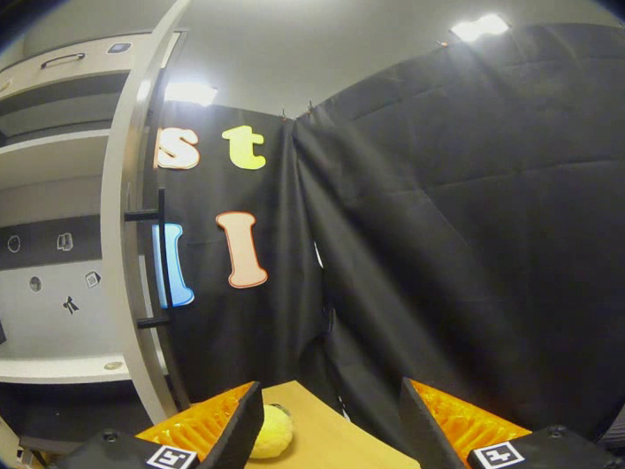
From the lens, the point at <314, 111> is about 126 cm away.
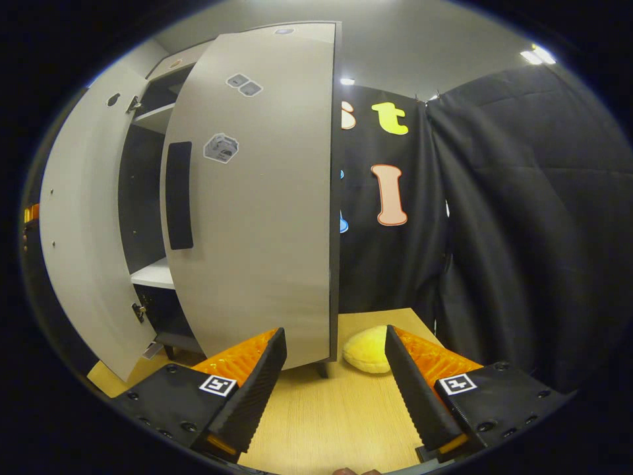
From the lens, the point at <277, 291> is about 34 cm away.
